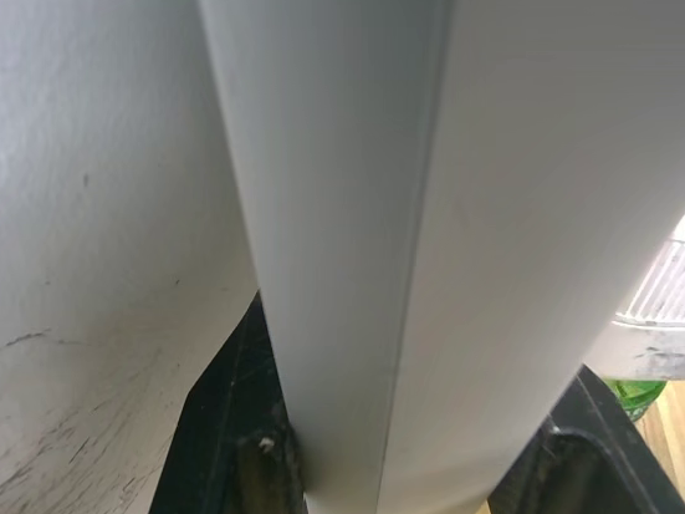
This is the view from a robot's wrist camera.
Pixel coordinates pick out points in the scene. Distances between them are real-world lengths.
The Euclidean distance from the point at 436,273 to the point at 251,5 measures 42 millimetres.
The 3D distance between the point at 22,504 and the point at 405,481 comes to 71 millimetres.
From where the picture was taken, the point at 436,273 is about 64 millimetres away.
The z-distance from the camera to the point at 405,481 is 69 millimetres.
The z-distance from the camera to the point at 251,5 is 61 millimetres.
